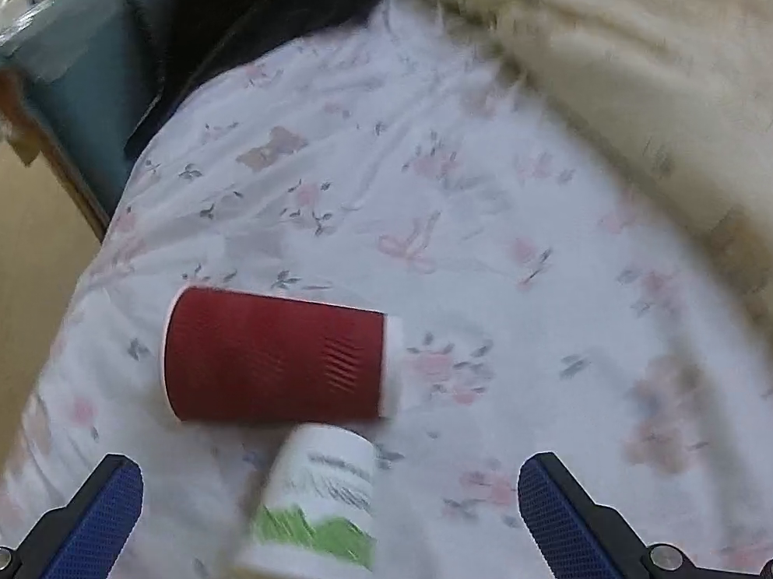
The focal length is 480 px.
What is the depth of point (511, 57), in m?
0.433
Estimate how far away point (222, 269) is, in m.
0.359
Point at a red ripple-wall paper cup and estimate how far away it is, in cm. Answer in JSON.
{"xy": [238, 356], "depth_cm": 24.5}
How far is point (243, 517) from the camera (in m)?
0.263
